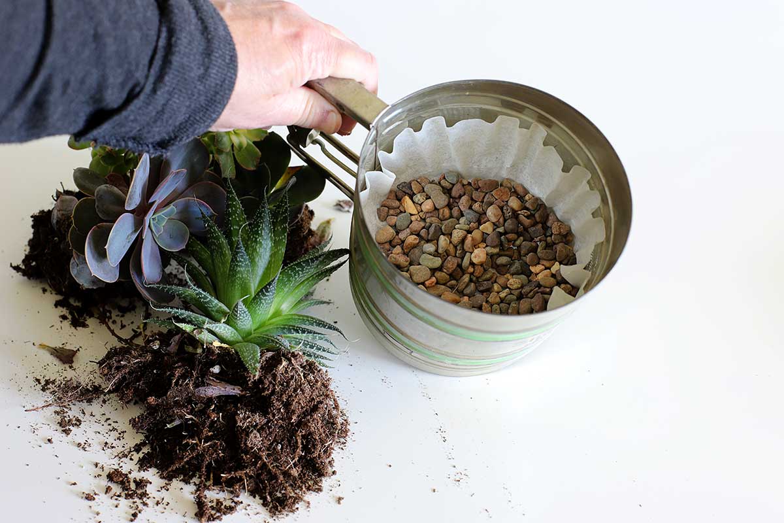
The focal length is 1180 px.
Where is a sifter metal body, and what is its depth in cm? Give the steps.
Location: (398, 295)
Opposite edges: (447, 372), (473, 81)
Size in the image = sqrt((473 - 447)^2 + (372 - 81)^2) = 292 px
Real size: about 14.1 cm
Distance = focal length * real size / size in the image = 1180 * 14.1 / 292 = 57.0 cm
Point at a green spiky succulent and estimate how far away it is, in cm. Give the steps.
Location: (252, 287)
Opposite edges: (189, 238), (336, 351)
Size in the image = sqrt((336 - 189)^2 + (351 - 238)^2) = 185 px
Real size: about 8.7 cm
Distance = focal length * real size / size in the image = 1180 * 8.7 / 185 = 55.5 cm
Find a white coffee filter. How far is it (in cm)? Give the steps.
Location: (495, 163)
Opposite edges: (394, 142), (604, 224)
Size in the image = sqrt((604 - 394)^2 + (224 - 142)^2) = 225 px
Real size: about 11.7 cm
Distance = focal length * real size / size in the image = 1180 * 11.7 / 225 = 61.4 cm
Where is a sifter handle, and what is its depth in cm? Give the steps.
Location: (349, 99)
Opposite edges: (310, 80), (379, 114)
Size in the image = sqrt((379 - 310)^2 + (114 - 80)^2) = 77 px
Real size: about 3.6 cm
Distance = focal length * real size / size in the image = 1180 * 3.6 / 77 = 55.2 cm
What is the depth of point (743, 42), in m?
0.752
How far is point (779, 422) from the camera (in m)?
0.606
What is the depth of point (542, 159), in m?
0.613
